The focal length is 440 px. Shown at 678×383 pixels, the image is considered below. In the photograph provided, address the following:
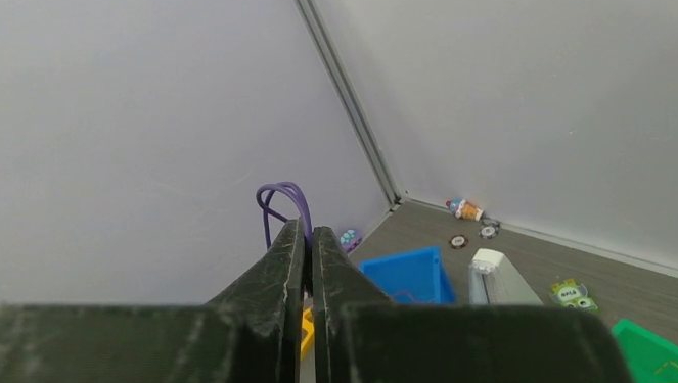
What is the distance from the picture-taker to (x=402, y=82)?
0.894m

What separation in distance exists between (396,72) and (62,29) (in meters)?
0.594

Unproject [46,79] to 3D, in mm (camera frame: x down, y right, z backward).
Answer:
(-179, -466, -671)

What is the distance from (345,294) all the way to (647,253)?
832mm

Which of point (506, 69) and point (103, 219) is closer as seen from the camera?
point (506, 69)

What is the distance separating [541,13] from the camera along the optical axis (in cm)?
61.0

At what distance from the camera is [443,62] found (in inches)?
30.97

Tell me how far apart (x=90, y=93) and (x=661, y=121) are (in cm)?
85.1

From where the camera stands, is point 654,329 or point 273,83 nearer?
point 654,329

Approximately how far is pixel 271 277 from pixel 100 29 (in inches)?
30.50

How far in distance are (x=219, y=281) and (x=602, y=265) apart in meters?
0.724

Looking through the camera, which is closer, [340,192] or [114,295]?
[114,295]

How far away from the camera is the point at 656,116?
23.39 inches

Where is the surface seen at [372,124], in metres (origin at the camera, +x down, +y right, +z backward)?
(-0.161, 0.078, -1.058)

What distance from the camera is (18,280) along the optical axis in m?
0.702

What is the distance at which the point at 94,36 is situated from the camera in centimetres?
70.0

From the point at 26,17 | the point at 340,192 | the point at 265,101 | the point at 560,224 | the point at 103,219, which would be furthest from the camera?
the point at 340,192

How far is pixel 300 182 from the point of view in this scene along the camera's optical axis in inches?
39.92

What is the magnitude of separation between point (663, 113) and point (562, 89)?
128 mm

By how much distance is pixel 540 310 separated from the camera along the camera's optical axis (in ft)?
0.117

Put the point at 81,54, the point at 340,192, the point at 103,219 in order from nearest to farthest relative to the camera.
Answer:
the point at 81,54, the point at 103,219, the point at 340,192

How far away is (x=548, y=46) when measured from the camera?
2.077 feet

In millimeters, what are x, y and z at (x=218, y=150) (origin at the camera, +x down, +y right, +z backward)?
(-82, -243, -874)
